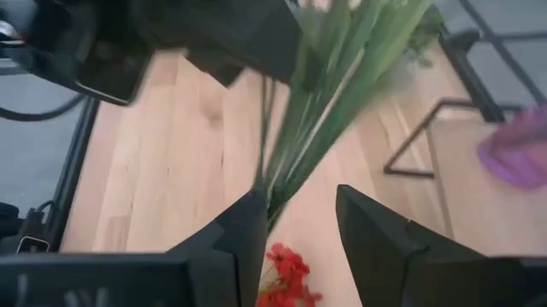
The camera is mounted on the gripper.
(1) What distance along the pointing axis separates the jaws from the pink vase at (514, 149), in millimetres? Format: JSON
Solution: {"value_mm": 161}
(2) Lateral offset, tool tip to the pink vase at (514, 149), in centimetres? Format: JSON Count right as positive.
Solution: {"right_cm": 23}
